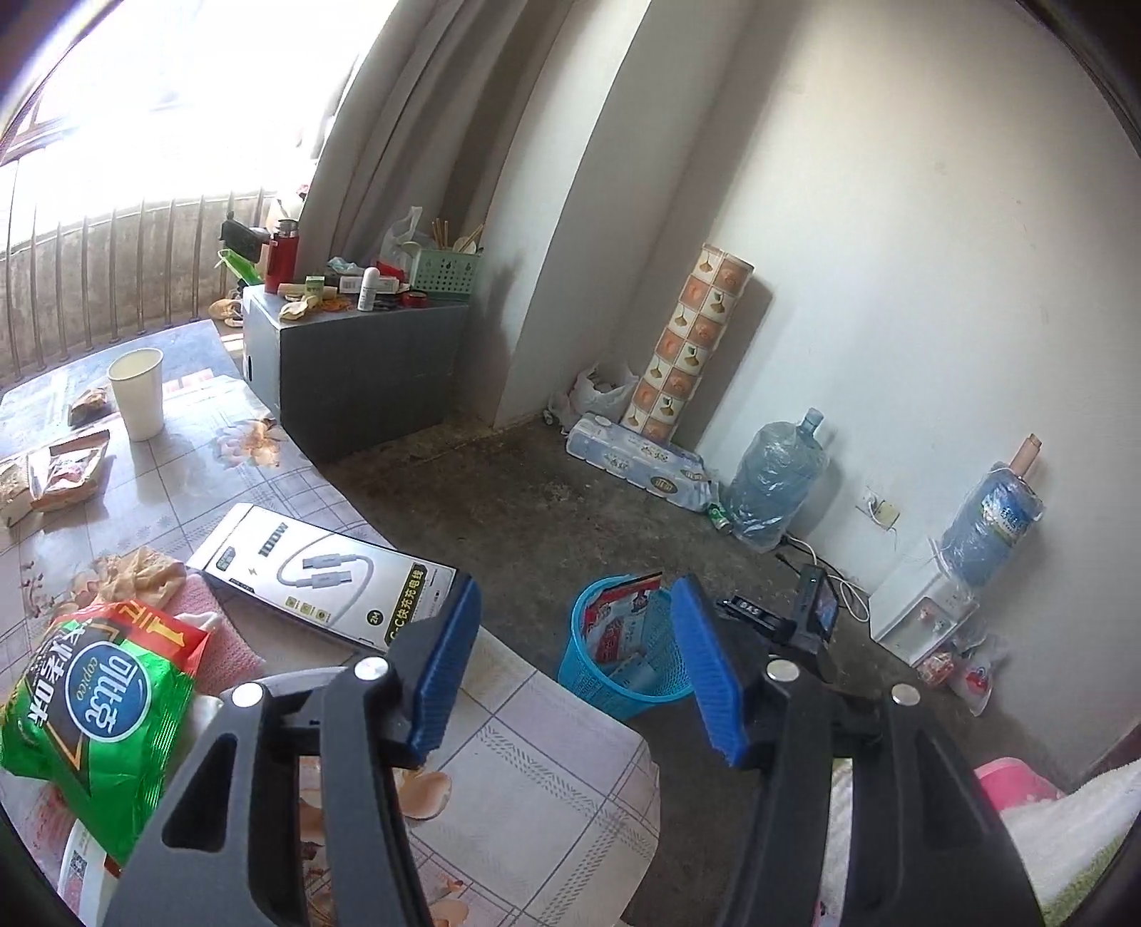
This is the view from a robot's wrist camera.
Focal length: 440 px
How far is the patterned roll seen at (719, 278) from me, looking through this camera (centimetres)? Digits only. 119.0
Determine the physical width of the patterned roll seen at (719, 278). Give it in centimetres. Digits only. 17.5
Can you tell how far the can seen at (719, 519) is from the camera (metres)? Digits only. 1.376
